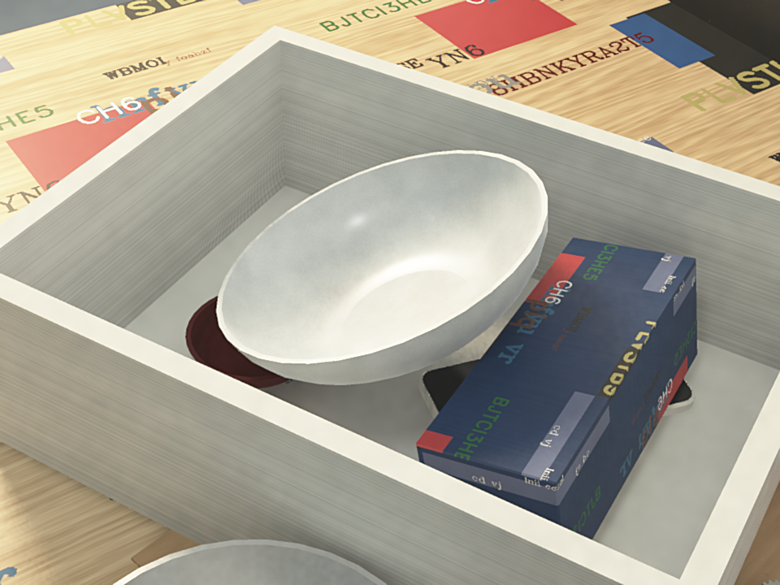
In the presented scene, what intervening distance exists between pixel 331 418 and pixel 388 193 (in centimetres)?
14.8

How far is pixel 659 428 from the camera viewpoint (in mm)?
706

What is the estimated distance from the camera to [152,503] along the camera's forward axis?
639mm

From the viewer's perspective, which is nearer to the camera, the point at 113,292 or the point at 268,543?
the point at 268,543

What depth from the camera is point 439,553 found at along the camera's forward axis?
1.750 ft

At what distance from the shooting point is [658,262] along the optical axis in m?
0.695

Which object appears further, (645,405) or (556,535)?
(645,405)

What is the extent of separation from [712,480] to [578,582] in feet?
0.686

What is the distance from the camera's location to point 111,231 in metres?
0.710

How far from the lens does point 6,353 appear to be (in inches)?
24.74

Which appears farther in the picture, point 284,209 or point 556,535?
point 284,209

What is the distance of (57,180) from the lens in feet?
2.893

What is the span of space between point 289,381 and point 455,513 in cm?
23.0

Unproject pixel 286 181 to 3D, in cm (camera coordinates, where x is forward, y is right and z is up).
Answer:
(87.4, -7.4, 7.9)

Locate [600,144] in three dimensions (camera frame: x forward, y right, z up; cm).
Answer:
(71.9, 12.3, 8.7)

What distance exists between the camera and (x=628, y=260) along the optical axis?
70.2 centimetres

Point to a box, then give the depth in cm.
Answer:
(573, 384), 61.9 cm

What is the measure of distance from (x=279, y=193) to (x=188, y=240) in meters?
0.103
